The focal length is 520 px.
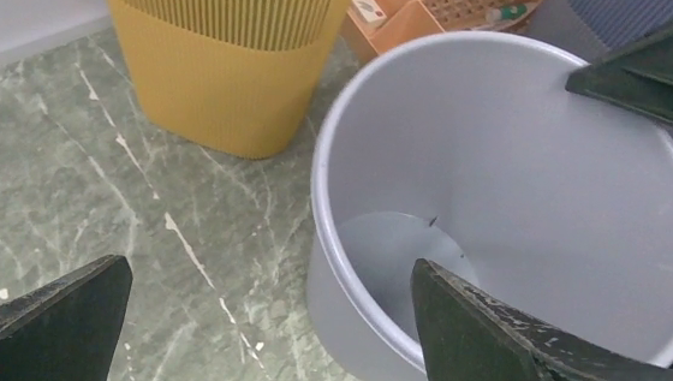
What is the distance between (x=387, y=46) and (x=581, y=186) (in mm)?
370

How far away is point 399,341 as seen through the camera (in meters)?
0.27

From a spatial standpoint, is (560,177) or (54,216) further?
(54,216)

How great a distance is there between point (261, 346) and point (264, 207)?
156 millimetres

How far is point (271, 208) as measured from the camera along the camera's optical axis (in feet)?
1.92

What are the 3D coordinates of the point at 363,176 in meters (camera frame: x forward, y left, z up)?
(0.485, -0.024, 0.013)

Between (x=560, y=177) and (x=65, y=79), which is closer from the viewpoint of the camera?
(x=560, y=177)

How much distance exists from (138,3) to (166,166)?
213 millimetres

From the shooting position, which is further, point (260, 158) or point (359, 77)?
point (260, 158)

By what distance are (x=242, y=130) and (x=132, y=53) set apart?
0.13 m

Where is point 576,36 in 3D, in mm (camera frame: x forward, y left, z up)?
(542, -238, 153)

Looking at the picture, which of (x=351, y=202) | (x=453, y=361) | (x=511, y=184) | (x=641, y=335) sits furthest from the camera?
(x=351, y=202)

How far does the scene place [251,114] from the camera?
52.1 cm

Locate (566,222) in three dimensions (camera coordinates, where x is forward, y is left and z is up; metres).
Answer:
(0.439, -0.186, -0.027)

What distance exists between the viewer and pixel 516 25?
791 millimetres

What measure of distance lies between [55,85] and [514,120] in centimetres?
51.3

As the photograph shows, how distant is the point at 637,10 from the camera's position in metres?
0.48

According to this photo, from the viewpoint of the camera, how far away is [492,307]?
10.6 cm

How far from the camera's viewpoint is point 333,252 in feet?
0.94

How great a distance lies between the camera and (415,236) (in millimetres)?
591

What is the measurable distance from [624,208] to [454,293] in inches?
12.92

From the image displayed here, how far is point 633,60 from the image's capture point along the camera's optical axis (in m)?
0.35

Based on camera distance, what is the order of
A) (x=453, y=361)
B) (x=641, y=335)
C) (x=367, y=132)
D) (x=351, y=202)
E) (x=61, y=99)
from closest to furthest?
1. (x=453, y=361)
2. (x=641, y=335)
3. (x=367, y=132)
4. (x=351, y=202)
5. (x=61, y=99)
